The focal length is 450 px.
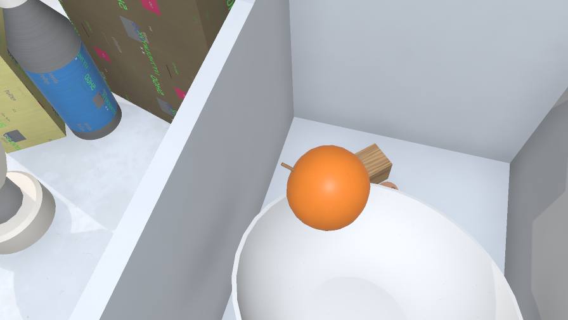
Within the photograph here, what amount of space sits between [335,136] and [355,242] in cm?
15.3

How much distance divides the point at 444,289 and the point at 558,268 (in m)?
0.080

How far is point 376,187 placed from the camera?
1.204 feet

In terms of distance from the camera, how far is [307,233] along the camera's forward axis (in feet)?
1.186

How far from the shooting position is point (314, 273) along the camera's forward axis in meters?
0.354

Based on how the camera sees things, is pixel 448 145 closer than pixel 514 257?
No

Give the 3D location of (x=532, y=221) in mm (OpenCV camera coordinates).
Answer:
(206, 51, 369)

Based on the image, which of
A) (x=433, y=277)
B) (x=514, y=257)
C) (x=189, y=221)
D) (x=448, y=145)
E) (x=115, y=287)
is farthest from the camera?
(x=448, y=145)

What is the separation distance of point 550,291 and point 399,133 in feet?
0.706

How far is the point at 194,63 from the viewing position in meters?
0.374

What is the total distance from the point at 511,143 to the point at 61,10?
1.977ft

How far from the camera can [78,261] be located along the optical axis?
0.435 metres

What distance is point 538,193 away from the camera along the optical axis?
0.371 metres

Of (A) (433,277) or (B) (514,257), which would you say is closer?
(A) (433,277)

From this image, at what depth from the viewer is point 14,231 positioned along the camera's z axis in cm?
41.8

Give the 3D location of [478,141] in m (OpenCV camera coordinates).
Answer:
(0.197, -0.018, 0.452)

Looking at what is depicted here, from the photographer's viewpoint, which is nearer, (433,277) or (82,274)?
(433,277)

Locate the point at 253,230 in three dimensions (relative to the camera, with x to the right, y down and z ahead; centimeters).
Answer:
(-2.2, 5.0, 31.6)

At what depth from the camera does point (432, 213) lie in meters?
0.359

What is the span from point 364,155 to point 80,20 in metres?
0.308

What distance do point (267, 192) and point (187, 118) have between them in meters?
0.228

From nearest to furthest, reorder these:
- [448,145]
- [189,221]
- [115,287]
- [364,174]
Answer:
[115,287]
[189,221]
[364,174]
[448,145]

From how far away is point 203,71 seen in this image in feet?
0.852
